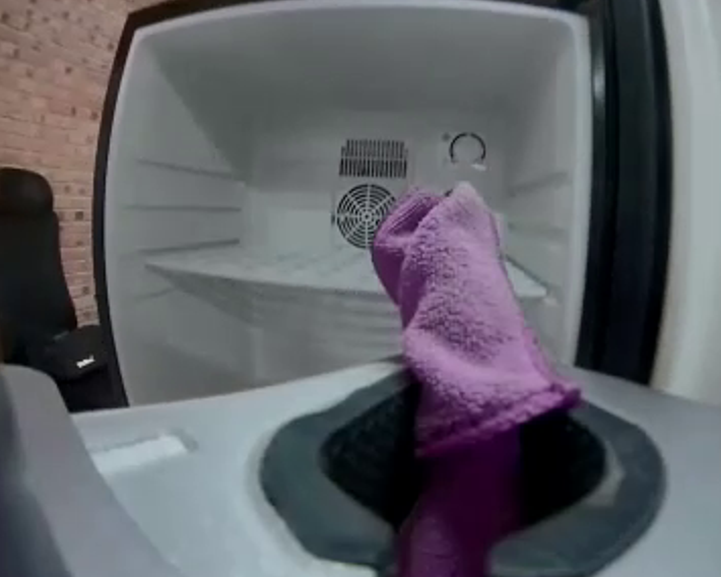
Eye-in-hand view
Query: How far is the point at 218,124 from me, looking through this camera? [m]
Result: 0.326
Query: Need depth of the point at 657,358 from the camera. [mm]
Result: 91
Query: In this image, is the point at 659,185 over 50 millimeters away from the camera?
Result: yes
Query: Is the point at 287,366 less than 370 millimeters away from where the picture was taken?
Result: no
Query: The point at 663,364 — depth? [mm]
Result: 89
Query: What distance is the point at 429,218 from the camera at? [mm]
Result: 99
